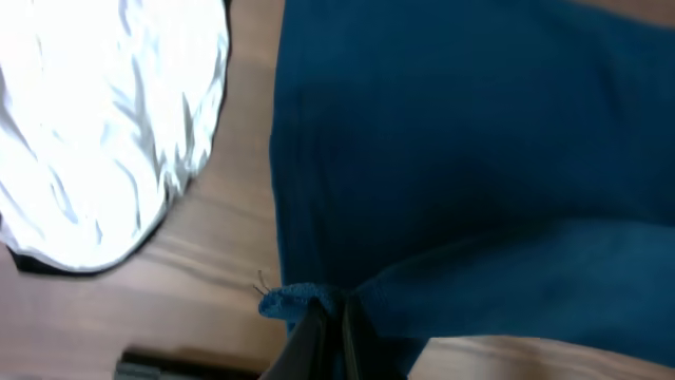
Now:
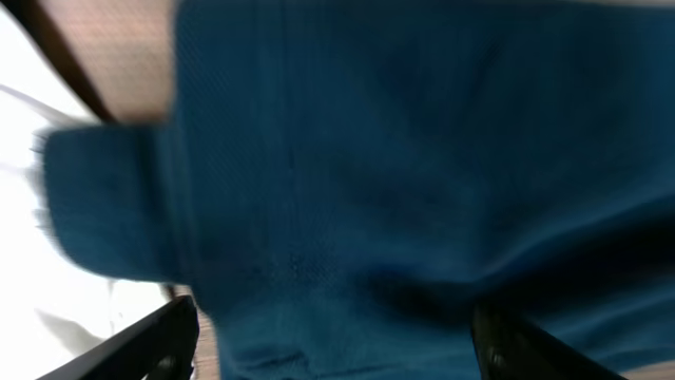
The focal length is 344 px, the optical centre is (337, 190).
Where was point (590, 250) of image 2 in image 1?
[369, 139]
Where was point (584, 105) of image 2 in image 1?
[372, 88]
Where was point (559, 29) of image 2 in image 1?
[368, 65]
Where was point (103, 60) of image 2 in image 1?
[238, 30]
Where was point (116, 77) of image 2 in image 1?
[239, 35]
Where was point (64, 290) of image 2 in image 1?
[192, 91]
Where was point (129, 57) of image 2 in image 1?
[245, 31]
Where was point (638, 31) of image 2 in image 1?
[391, 73]
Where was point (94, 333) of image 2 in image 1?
[190, 114]
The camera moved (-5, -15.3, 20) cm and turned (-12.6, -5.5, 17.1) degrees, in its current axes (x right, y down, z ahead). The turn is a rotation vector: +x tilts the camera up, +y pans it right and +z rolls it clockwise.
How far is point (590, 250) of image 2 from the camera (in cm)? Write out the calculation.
Same point in image 1: (369, 139)
Lens distortion: small
With the camera's turn undone = (369, 139) rotated by (12.6, 5.5, -17.1) degrees = (376, 45)
Shift in x = 376 - 590 = -214 px
Pixels from centre = 376 - 337 = 39 px
Depth = (focal length * move right - pixels from centre * move ahead) / shift = (344 * (-5) - 39 * 20) / (-214) = (-1720 - 780) / (-214) = -2500 / (-214) = 11.7 cm
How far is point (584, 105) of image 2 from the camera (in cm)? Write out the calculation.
Same point in image 1: (372, 88)
Lens distortion: small
With the camera's turn undone = (372, 88) rotated by (12.6, 5.5, -17.1) degrees = (363, -14)
Shift in x = 363 - 584 = -221 px
Pixels from centre = 363 - 337 = 26 px
Depth = (focal length * move right - pixels from centre * move ahead) / shift = (344 * (-5) - 26 * 20) / (-221) = (-1720 - 520) / (-221) = -2240 / (-221) = 10.1 cm
